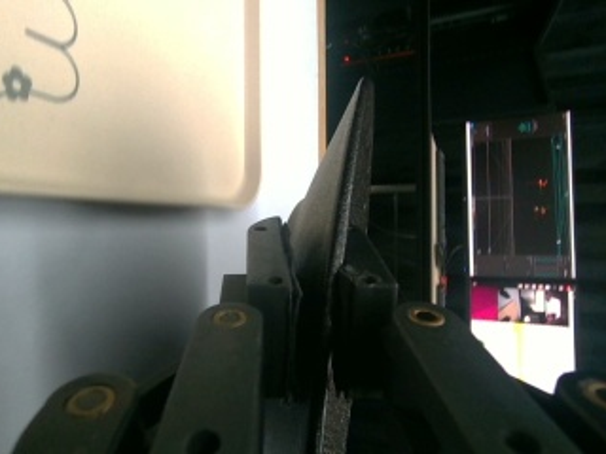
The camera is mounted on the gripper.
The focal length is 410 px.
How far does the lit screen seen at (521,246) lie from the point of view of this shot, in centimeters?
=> 153.2 centimeters from the camera.
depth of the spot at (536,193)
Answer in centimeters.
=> Its depth is about 153.5 centimeters.
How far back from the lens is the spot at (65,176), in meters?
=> Maybe 0.159 meters.
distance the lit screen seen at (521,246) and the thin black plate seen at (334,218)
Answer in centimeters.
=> Just about 163.1 centimeters.
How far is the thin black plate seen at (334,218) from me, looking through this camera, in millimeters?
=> Estimated at 94 millimeters.
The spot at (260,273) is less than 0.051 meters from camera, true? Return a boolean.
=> False
